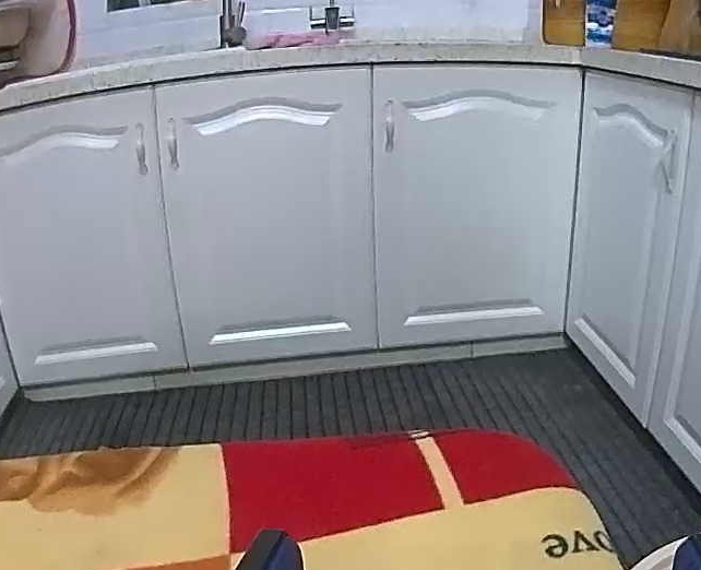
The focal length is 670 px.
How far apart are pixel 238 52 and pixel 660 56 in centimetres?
80.6

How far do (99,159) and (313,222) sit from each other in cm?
49.7

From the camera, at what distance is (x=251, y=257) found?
1492 mm

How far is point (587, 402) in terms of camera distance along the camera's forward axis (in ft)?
4.576

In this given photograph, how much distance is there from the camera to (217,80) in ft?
4.410

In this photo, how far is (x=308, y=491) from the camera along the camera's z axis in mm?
396

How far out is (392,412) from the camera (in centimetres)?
143.3

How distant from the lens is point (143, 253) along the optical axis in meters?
1.463

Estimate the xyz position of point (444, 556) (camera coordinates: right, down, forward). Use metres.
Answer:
(0.047, 0.143, 0.332)

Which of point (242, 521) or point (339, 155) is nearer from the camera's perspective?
point (242, 521)

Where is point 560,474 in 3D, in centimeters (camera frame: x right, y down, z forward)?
(13.3, 12.1, 40.3)

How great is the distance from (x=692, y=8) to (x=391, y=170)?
2.878ft

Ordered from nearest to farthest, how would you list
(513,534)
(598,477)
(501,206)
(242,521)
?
(513,534)
(242,521)
(598,477)
(501,206)

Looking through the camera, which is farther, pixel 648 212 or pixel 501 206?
pixel 501 206

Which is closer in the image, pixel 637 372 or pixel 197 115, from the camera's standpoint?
pixel 637 372

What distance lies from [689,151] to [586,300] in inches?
21.82

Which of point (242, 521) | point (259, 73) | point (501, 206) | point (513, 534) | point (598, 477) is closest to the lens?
point (513, 534)

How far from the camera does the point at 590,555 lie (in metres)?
0.321

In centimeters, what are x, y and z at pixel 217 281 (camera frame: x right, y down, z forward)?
(-30.0, -1.3, 150.4)

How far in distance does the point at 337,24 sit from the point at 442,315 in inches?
32.92

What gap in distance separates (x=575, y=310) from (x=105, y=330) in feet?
3.676

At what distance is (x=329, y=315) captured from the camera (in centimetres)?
155.9

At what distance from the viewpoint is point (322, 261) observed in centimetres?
150.9
